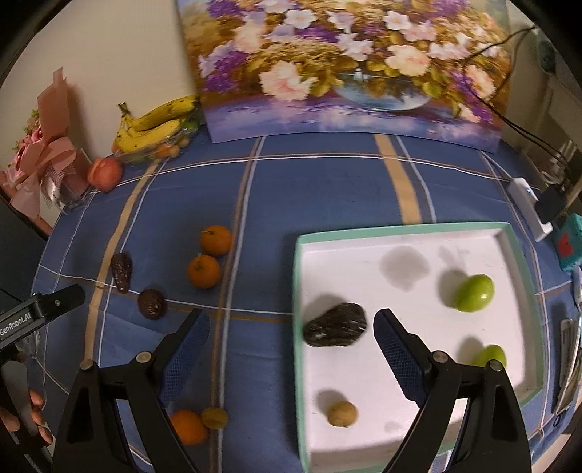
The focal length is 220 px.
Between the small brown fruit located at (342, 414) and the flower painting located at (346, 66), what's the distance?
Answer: The distance is about 0.423 m.
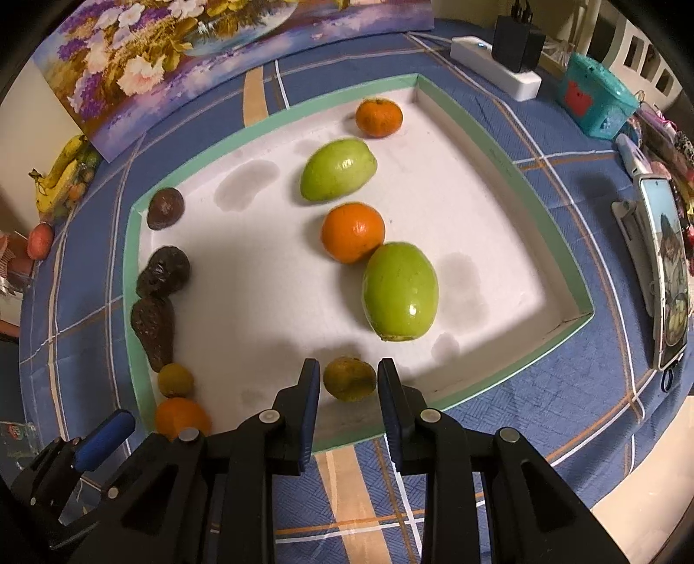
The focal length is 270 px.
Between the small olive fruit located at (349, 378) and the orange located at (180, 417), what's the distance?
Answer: The distance is about 0.107 m.
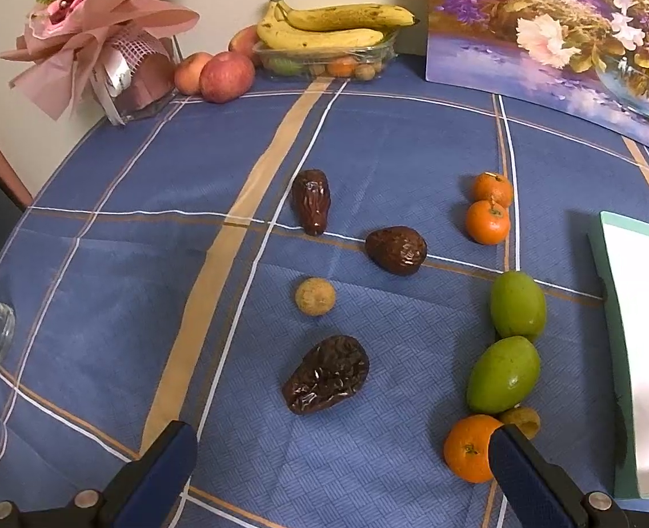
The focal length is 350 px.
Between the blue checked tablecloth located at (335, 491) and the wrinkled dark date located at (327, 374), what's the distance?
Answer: The distance is about 0.070 m.
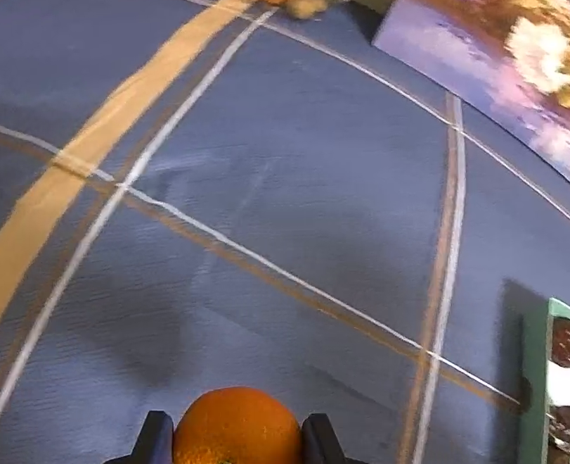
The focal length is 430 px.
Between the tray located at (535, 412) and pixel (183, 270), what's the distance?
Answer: The distance is about 0.226 m.
